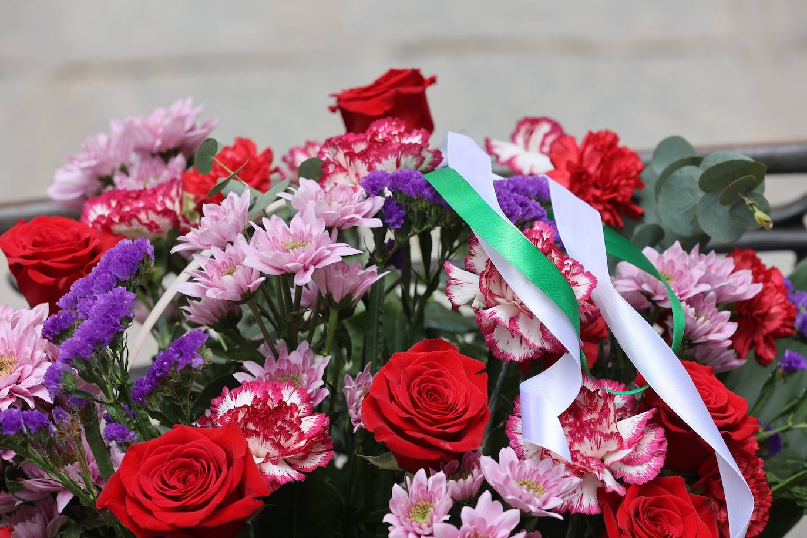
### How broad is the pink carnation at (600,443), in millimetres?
75mm

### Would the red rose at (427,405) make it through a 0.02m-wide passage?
no

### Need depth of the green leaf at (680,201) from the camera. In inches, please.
29.5in

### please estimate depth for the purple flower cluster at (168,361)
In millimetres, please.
561mm

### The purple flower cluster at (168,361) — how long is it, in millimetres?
45mm

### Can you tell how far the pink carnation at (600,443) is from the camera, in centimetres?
58.2cm

